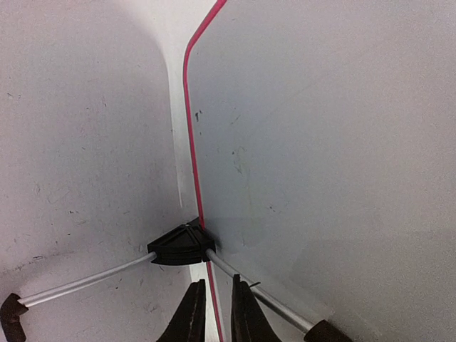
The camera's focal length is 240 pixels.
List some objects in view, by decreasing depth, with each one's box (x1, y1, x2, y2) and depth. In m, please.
- black plastic corner bracket: [147, 218, 215, 266]; 0.151 m
- silver metal rod: [18, 252, 157, 308]; 0.091 m

